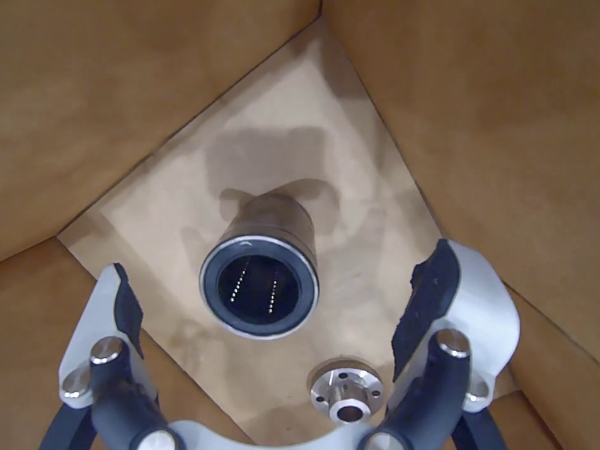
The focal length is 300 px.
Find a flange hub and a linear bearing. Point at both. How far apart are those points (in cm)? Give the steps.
Flange hub: pixel (345, 398), depth ~ 20.9 cm
Linear bearing: pixel (261, 287), depth ~ 13.5 cm
Gap in the image plane ~ 10.3 cm
Depth gap = 20.9 - 13.5 = 7.4 cm
Distance = sqrt(gap in the image plane**2 + depth gap**2) = sqrt(10.3**2 + 7.4**2) = 12.7 cm
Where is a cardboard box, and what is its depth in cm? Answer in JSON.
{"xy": [488, 84], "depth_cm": 6.2}
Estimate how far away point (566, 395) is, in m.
0.123
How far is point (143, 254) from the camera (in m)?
0.201
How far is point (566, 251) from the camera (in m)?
0.070
